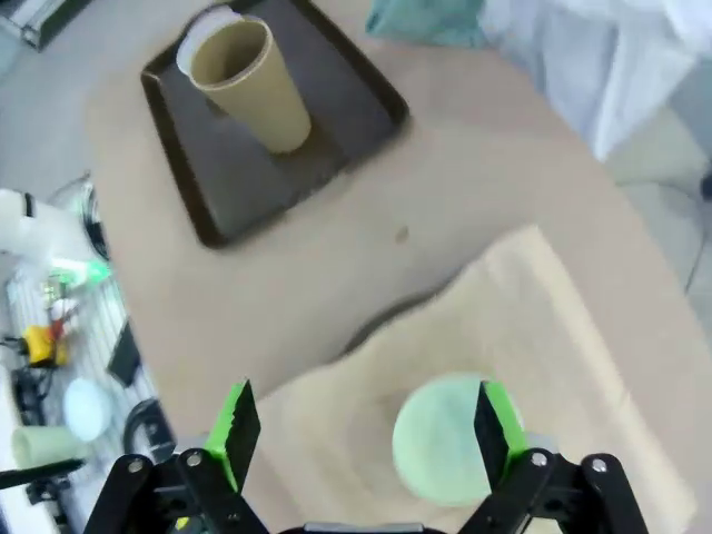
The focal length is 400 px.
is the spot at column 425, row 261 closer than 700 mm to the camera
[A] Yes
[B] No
A
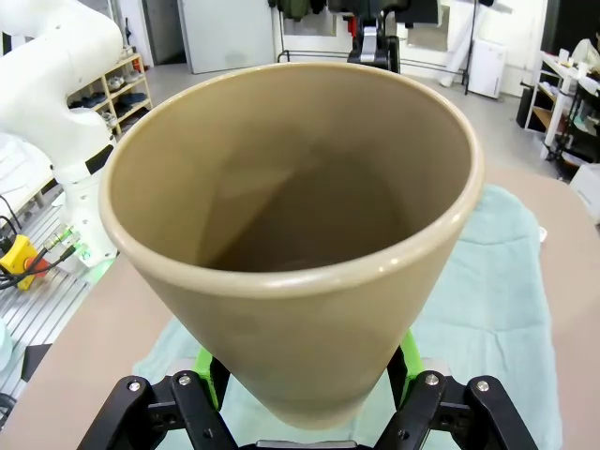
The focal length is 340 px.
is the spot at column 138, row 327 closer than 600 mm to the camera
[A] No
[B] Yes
B
